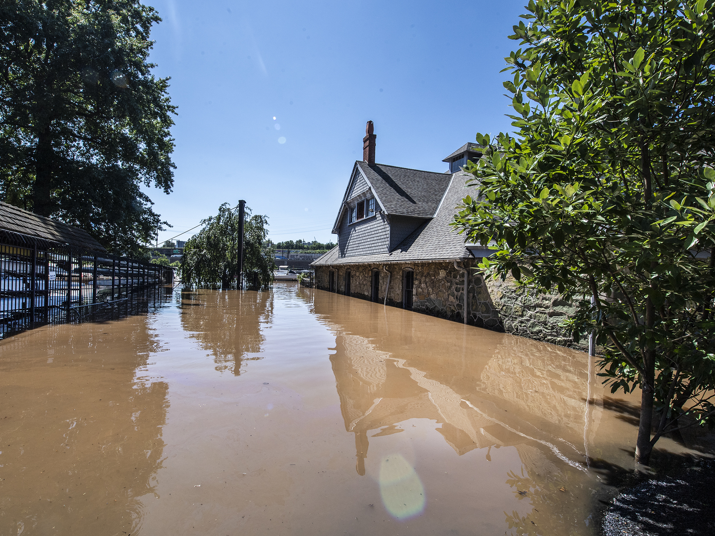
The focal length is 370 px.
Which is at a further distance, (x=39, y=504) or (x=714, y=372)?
(x=714, y=372)

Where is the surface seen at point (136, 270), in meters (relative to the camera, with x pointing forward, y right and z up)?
(19.80, -12.37, -0.15)

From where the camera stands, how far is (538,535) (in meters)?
2.56

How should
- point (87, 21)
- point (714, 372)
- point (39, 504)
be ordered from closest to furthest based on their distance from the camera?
point (39, 504)
point (714, 372)
point (87, 21)

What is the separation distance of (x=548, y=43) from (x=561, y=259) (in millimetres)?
1923

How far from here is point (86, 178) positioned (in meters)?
16.8

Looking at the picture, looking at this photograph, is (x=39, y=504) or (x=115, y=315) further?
(x=115, y=315)

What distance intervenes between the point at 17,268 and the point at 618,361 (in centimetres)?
1238

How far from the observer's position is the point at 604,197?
302 cm

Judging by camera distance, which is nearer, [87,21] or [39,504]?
[39,504]

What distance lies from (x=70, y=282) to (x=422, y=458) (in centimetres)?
1294

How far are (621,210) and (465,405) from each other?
304cm

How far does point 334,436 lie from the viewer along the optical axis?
3729 mm

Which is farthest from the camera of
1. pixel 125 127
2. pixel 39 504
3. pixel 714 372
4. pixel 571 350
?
pixel 125 127

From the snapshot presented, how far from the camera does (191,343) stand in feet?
25.0

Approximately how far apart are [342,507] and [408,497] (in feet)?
1.71

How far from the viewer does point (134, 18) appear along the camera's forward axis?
1982 centimetres

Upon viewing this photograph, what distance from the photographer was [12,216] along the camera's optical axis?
334 inches

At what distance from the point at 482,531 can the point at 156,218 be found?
2324 cm

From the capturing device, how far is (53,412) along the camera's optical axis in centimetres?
376

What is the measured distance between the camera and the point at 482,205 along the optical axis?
3255mm

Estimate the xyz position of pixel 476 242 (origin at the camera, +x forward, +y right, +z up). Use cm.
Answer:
(357, 110, 24)

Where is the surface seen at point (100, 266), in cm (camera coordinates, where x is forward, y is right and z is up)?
(1397, -1021, 4)
